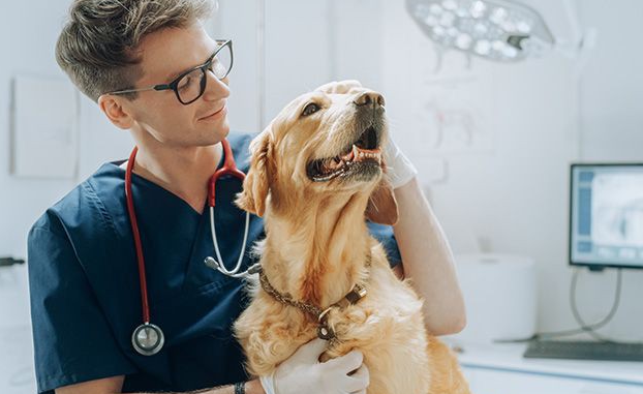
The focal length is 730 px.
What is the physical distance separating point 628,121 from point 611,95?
12 centimetres

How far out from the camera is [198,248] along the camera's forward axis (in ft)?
4.52

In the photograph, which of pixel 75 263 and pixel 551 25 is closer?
pixel 75 263

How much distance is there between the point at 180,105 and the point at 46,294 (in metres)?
0.40

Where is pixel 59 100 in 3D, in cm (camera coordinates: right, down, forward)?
(-74, -27, 208)

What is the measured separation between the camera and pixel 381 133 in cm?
121

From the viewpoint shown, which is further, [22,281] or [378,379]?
[22,281]

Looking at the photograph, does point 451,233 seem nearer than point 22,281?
No

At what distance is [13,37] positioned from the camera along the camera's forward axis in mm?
2006

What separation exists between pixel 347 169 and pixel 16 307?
4.11 ft

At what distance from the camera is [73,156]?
2112 mm

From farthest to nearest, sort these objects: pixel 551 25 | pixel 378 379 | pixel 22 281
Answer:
1. pixel 551 25
2. pixel 22 281
3. pixel 378 379

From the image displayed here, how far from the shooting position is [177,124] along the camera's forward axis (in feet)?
4.42

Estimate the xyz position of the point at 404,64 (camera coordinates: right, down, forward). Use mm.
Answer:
(373, -593, 3284)

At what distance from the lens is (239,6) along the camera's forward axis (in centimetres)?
249

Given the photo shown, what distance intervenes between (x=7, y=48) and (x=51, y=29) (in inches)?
5.7

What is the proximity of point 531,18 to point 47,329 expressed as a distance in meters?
1.60

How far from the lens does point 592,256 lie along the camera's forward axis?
268 centimetres

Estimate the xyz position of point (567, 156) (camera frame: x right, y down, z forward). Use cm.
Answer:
(97, -16, 289)

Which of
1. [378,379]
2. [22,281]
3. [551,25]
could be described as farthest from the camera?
[551,25]

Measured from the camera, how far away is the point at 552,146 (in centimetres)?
292

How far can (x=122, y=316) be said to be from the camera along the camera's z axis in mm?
1292

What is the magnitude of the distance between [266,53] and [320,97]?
1.42 metres
